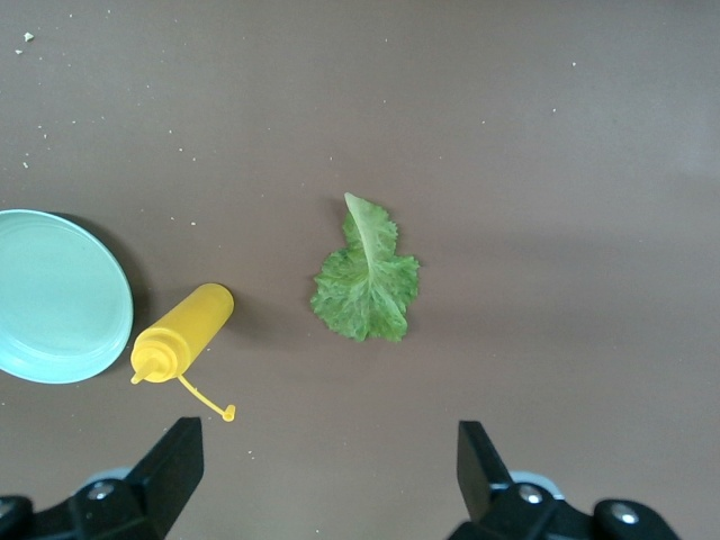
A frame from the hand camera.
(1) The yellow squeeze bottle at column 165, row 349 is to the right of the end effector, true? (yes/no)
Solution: no
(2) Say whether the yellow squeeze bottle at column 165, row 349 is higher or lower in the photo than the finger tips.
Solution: higher
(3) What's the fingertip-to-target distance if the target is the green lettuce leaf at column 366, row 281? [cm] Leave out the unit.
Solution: 30.7
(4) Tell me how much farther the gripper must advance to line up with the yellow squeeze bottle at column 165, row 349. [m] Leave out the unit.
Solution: 0.185
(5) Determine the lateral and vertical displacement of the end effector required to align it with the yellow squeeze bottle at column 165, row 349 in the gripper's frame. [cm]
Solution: left: 14.6, then down: 2.4
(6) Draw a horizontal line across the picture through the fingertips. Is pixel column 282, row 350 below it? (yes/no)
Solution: no
